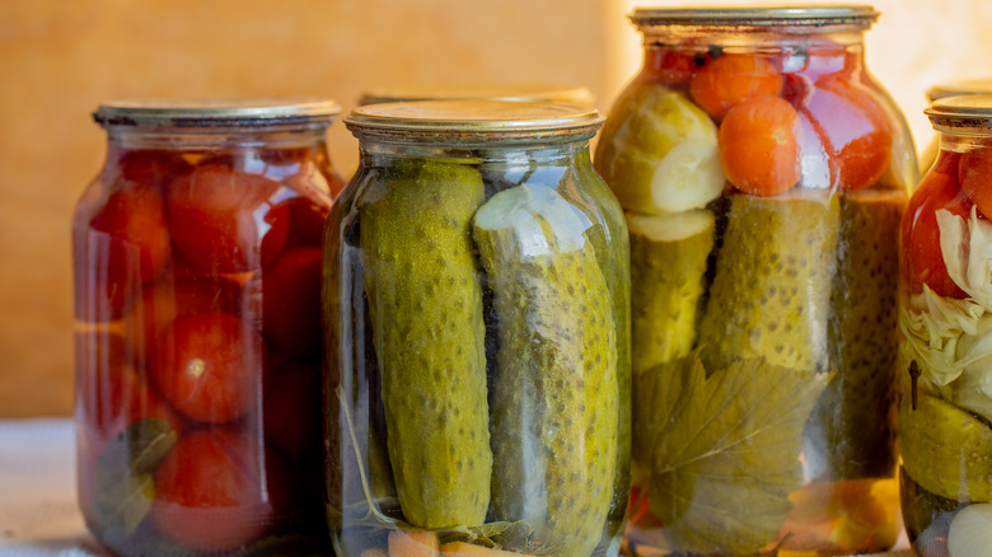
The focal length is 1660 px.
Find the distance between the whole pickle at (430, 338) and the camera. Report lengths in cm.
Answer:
~56.0 cm
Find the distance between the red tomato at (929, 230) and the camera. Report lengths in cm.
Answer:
~58.8 cm
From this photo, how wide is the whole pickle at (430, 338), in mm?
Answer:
~37 mm
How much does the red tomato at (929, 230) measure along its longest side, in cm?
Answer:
~4.9 cm
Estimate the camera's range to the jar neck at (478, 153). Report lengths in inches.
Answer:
~22.1 in
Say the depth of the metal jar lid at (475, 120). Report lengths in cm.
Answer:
~55.4 cm
